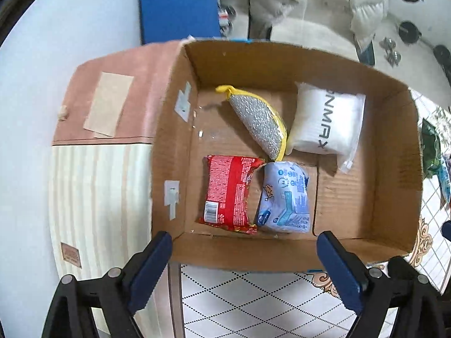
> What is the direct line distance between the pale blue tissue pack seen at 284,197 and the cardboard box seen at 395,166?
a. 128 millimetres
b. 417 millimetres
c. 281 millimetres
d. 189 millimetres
d.
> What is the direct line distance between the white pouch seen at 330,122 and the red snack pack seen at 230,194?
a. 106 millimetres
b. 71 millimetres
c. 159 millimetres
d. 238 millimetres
c.
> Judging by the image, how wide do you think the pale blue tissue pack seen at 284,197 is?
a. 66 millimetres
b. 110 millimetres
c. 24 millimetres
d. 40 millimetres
a.
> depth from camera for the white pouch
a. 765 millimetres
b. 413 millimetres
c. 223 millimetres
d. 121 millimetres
c.
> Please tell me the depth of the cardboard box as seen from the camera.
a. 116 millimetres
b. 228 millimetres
b.
